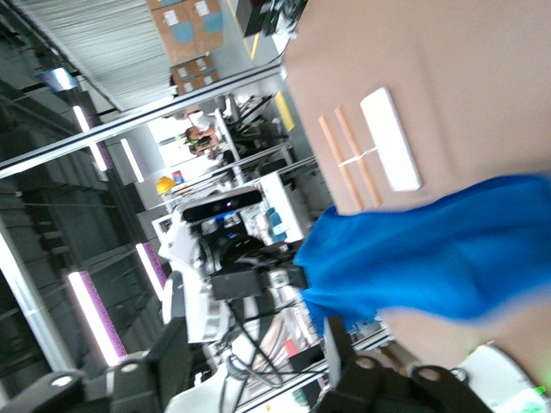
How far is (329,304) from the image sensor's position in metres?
0.34

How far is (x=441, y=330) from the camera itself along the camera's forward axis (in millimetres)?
930

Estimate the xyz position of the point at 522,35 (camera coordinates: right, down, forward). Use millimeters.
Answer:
(314, -221, 424)

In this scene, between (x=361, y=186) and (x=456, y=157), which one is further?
(x=361, y=186)

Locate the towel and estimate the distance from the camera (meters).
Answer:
(448, 249), 0.317 meters

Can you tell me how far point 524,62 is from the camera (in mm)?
433

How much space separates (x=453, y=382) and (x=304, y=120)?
4.100 feet

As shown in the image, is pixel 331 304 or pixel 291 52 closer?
pixel 331 304

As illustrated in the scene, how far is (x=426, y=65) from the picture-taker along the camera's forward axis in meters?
0.59

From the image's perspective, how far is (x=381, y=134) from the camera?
0.79m

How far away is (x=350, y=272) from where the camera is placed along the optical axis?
333 mm

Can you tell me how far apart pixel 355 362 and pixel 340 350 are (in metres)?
0.01

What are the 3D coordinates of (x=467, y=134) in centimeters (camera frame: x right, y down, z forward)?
(32.7, -12.7, 57.1)

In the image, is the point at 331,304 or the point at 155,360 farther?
the point at 331,304

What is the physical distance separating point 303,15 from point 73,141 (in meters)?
0.81

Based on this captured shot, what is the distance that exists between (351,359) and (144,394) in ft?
0.22

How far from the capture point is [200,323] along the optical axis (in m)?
0.39

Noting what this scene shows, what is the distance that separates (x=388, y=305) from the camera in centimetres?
32.2
